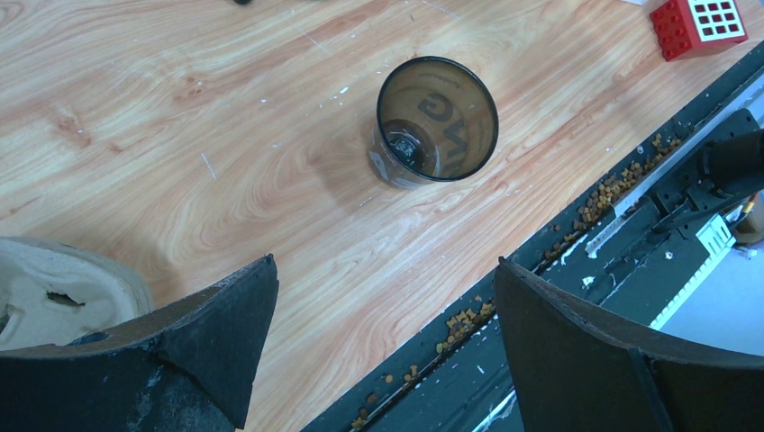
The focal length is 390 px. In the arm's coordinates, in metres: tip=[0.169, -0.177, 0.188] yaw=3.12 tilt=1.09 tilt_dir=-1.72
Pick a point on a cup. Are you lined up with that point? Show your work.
Cup: at (436, 128)
Spot straight below the gripper: (331, 278)
Error right in the image ≈ 0.082 m
Error up in the image ≈ 0.131 m
Image right, in the arm's axes = (cos(yaw), sin(yaw)) = (cos(3.12), sin(3.12)) = (-1.000, 0.022)
Image up, in the arm's axes = (-sin(yaw), cos(yaw)) = (-0.022, -1.000)
Move = error right · image right + error up · image up = 0.082 · (-1.000, 0.022) + 0.131 · (-0.022, -1.000) = (-0.085, -0.129) m
New position = tip + move = (0.169, -0.177) + (-0.085, -0.129) = (0.084, -0.306) m
Length of the move = √((-0.085)² + (-0.129)²) = 0.154 m
Lined up (within 0.02 m)? 0.154 ≥ 0.02, so no
